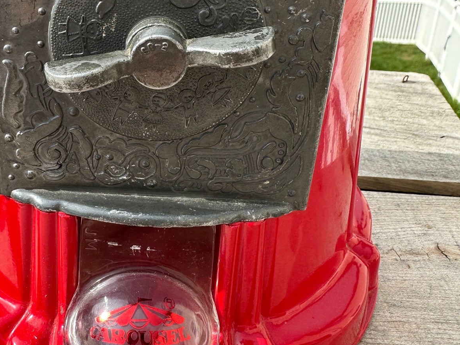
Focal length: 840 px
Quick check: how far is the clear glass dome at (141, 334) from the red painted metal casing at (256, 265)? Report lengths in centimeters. 4.9 centimeters
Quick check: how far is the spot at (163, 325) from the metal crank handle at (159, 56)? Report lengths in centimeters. 10.4 centimeters
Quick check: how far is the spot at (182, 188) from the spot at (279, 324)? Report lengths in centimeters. 8.5 centimeters
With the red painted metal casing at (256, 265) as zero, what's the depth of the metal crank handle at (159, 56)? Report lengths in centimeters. -7.3 centimeters
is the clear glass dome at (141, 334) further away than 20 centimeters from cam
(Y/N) Y
